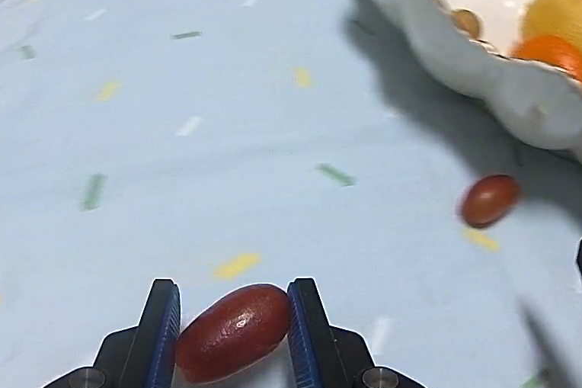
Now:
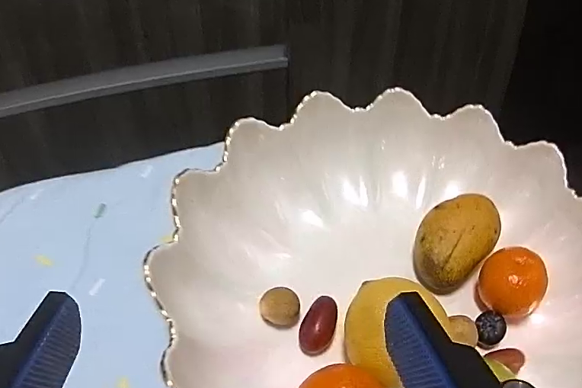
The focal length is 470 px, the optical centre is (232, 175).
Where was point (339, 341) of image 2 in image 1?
hidden
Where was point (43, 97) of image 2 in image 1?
out of view
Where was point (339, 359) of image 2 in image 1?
hidden
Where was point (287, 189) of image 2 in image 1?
out of view
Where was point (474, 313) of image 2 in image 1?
out of view
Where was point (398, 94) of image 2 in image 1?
out of view
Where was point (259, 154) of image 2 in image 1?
out of view
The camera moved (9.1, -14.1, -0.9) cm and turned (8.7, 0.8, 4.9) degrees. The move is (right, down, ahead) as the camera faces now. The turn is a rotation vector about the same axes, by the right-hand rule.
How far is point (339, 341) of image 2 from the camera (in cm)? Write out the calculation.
In image 1: hidden, so can't triangulate
Depth by eye ≈ 25.8 cm
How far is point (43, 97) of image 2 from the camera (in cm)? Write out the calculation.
In image 1: out of view, so can't triangulate
Depth by eye ≈ 62.1 cm
